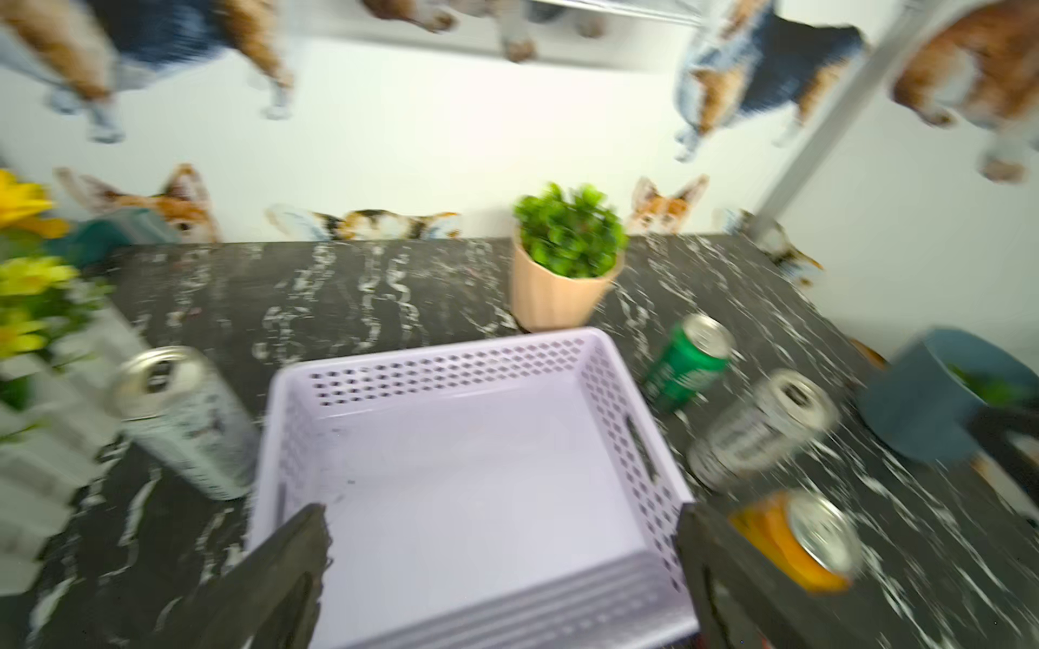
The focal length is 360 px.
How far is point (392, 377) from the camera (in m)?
0.374
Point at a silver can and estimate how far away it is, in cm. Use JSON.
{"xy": [784, 415], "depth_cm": 31.3}
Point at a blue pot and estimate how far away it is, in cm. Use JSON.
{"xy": [918, 406], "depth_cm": 44.2}
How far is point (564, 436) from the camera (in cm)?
41.7
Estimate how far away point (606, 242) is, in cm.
42.9
